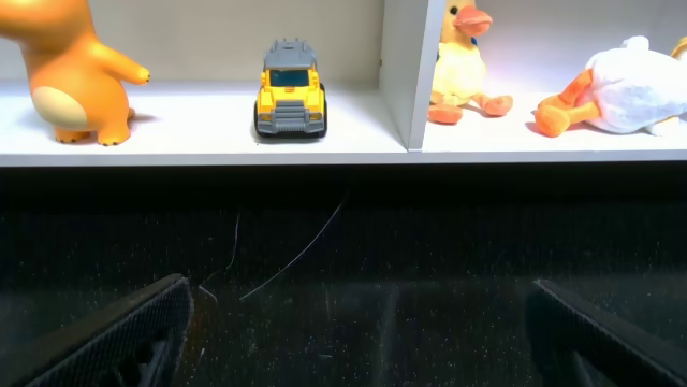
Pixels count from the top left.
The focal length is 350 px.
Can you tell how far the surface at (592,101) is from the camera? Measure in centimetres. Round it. ~31cm
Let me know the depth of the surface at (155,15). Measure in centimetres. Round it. ~40cm
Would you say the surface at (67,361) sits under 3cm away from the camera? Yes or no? no
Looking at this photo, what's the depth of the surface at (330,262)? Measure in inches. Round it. ~13in
